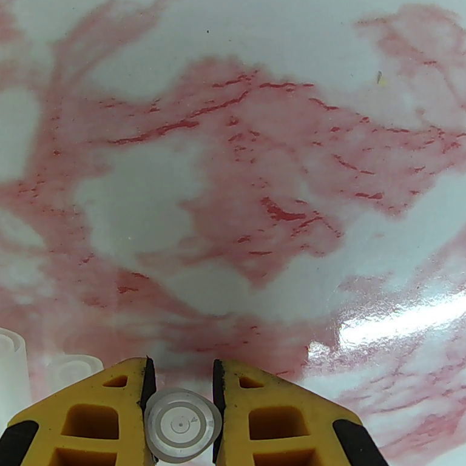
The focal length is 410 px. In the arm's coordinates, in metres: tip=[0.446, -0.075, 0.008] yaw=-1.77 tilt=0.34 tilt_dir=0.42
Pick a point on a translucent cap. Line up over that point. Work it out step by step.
Translucent cap: pixel (184, 423)
Where the gripper would land: (164, 356)
Offset right in the picture ≈ 0.009 m
Offset up in the picture ≈ 0.004 m
Picture right, in the arm's axes = (cos(yaw), sin(yaw)) = (cos(-1.77), sin(-1.77)) = (-0.198, -0.980)
Picture up, in the arm's axes = (-sin(yaw), cos(yaw)) = (0.980, -0.198)
Move = offset right × picture right + offset up × picture up = 0.009 × (-0.198, -0.980) + 0.004 × (0.980, -0.198) = (0.002, -0.010) m
Goal = tip + move = (0.446, -0.075) + (0.002, -0.010) = (0.448, -0.085) m
Length of the move = √(0.002² + (-0.010)²) = 0.010 m
Lined up before the move (within 0.02 m)? 0.010 < 0.02, so yes
